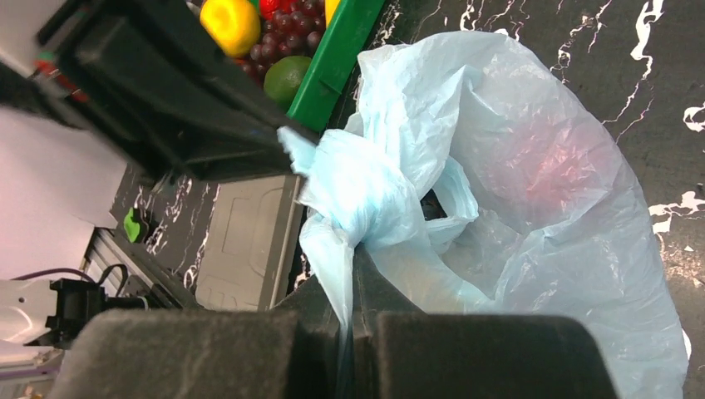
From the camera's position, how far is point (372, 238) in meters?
0.13

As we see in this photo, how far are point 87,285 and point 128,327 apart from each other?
59.3 cm

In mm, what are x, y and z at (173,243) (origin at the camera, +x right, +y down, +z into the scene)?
(-290, 64, 578)

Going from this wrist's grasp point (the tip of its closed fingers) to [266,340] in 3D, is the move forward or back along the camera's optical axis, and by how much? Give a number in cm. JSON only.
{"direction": "back", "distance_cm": 11.7}

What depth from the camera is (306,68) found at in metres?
0.40

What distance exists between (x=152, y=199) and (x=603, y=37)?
0.69 metres

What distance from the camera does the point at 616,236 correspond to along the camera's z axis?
203 mm

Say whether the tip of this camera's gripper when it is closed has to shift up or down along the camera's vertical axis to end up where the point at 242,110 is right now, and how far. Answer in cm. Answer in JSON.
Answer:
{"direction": "up", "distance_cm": 6.5}

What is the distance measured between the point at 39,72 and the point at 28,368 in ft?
2.86

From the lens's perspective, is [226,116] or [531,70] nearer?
[226,116]

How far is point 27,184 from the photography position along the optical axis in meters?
0.66

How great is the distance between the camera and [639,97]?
0.25m

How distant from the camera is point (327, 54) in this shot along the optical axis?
1.244ft

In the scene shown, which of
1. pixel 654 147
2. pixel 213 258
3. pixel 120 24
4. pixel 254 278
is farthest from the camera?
pixel 213 258

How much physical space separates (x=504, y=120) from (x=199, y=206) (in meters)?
0.49

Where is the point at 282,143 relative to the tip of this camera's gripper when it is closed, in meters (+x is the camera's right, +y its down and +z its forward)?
(-0.035, -0.050, 0.038)

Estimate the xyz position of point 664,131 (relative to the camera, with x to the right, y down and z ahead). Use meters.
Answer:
(0.209, -0.048, 0.240)

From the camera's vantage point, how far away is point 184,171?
20.9cm

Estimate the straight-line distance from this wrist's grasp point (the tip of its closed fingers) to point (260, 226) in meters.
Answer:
0.26

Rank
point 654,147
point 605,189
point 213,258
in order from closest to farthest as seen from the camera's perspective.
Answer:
1. point 605,189
2. point 654,147
3. point 213,258

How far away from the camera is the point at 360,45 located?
416mm

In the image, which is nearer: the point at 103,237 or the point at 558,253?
the point at 558,253

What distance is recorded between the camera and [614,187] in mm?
204

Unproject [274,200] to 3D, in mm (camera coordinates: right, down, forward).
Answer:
(-84, -3, 386)

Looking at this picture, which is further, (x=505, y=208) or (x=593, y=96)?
(x=593, y=96)

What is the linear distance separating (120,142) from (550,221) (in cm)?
22.9

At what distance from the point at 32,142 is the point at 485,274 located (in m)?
0.81
